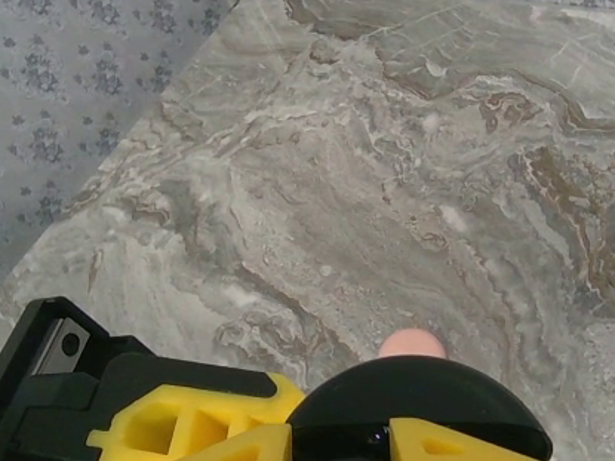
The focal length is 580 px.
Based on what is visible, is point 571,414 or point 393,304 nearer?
point 571,414

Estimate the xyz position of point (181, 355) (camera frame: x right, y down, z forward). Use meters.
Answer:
(-0.108, 0.108, 0.506)

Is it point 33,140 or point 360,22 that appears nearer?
point 360,22

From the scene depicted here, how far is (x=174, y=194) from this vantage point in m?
0.623

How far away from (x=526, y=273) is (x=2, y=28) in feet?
1.973

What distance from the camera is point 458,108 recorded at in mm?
531

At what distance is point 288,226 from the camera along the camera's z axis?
0.536 metres

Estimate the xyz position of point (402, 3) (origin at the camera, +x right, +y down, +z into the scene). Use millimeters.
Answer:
(108, -256, 648)

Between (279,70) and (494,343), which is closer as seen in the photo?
(494,343)

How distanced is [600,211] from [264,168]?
1.039 ft

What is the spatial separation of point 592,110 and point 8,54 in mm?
609

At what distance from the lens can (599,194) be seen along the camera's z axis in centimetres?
42.9

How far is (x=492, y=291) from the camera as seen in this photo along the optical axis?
0.423 metres

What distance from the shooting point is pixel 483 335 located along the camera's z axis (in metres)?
0.407

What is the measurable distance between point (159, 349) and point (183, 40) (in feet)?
1.583

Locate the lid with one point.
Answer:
(420, 400)

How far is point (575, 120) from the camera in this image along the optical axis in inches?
18.63

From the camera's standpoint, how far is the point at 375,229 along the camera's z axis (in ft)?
1.623
